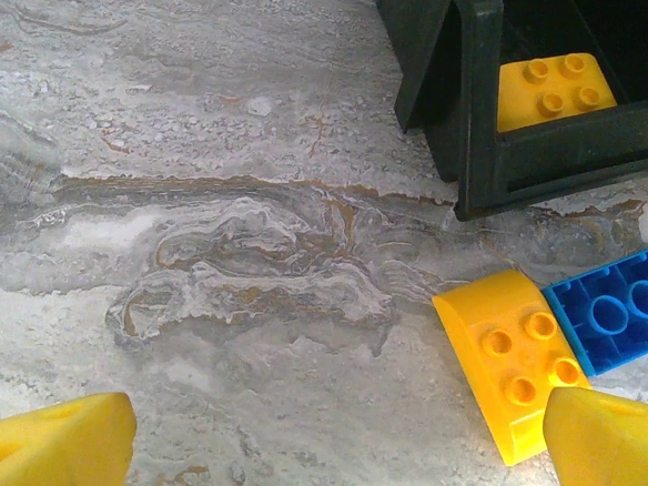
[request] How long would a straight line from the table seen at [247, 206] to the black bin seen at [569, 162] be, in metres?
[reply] 0.120m.
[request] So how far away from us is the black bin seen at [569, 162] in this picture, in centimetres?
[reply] 14.8cm.
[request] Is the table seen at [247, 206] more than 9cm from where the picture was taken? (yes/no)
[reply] Yes.
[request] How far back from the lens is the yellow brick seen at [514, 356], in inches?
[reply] 5.6in.
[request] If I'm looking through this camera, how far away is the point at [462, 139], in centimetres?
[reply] 13.6cm.
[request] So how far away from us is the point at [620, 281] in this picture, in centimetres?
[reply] 15.2cm.
